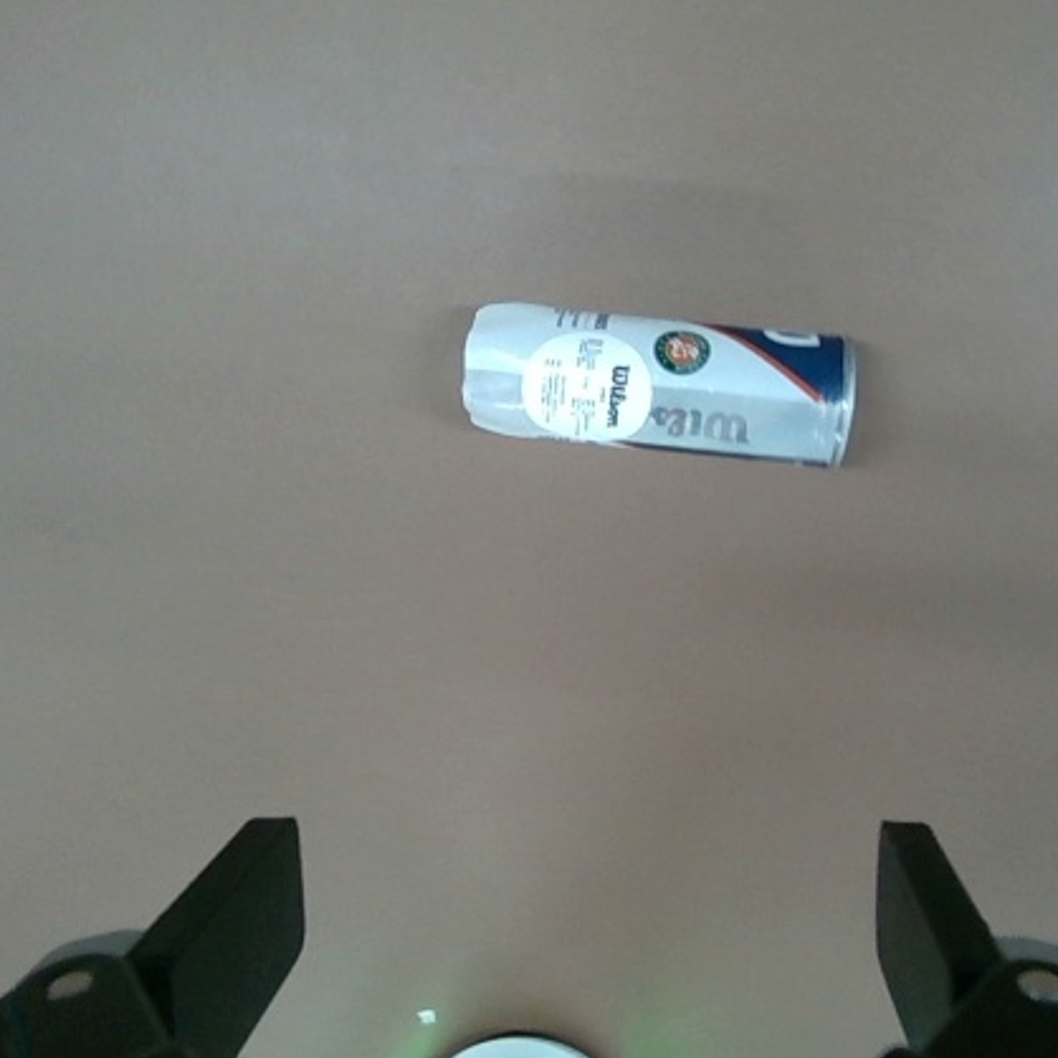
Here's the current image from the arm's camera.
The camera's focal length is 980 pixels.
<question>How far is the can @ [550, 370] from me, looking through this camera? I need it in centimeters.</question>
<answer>The distance between the lens and the can @ [550, 370] is 50.5 cm.</answer>
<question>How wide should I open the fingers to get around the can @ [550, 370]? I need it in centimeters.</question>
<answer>The span of the can @ [550, 370] from edge to edge is 6.7 cm.</answer>
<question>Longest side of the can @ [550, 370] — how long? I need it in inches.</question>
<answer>The real-world length of the can @ [550, 370] comes to approximately 8.0 in.</answer>
